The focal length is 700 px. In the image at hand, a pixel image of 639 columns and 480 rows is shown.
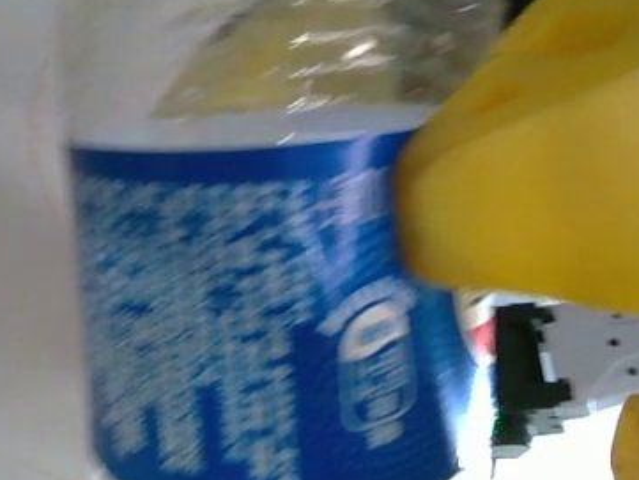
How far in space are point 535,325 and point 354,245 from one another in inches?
15.46

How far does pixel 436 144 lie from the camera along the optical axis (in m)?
0.074

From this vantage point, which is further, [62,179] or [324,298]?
[62,179]

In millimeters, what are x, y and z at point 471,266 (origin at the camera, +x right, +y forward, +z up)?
(16, 78, -3)

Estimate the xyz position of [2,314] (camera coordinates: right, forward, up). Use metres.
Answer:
(-0.180, 0.386, -0.042)

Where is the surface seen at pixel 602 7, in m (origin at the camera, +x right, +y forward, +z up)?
(0.034, 0.084, 0.028)

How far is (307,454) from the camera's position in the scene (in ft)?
0.253

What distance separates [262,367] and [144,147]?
0.026m

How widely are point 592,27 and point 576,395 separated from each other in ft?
1.243

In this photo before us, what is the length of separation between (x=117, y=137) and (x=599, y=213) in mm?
52

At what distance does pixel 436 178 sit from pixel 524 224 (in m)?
0.011

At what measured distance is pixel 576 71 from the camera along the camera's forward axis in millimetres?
75

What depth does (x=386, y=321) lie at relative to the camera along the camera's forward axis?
7.7 cm

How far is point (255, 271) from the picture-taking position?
0.072m

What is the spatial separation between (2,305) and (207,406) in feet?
1.161

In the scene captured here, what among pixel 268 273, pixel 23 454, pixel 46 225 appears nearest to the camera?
pixel 268 273

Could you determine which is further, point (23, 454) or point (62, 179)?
point (62, 179)

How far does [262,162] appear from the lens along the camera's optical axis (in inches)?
2.75

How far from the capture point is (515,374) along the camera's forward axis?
43.6 cm

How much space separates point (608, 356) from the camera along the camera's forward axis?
0.424 meters

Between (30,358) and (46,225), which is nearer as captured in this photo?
(30,358)

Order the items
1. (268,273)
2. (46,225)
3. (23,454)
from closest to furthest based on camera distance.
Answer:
(268,273)
(23,454)
(46,225)

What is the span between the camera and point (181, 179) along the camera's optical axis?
0.071 m
